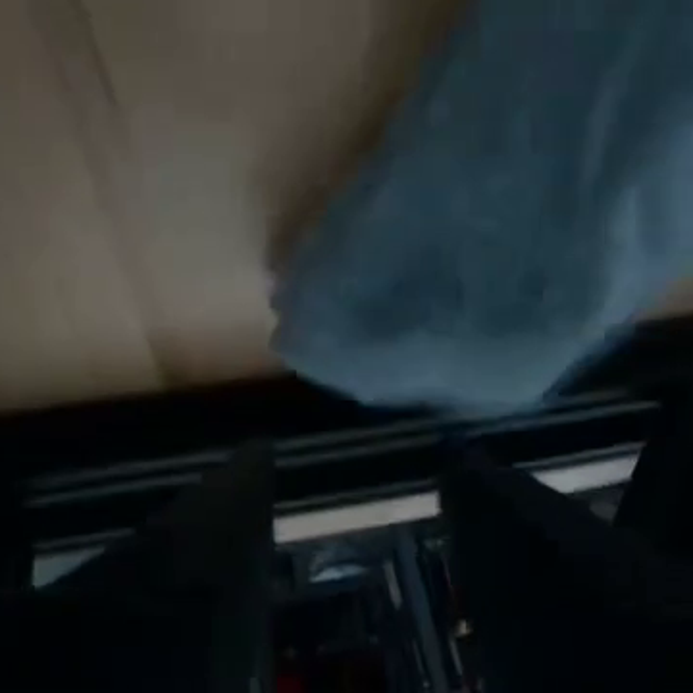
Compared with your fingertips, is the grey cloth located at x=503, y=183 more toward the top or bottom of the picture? top
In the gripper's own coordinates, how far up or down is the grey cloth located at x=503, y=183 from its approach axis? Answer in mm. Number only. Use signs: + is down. -43
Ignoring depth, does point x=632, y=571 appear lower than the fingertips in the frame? yes
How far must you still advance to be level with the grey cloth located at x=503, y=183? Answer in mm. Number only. 25
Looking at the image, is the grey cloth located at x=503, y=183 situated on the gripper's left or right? right
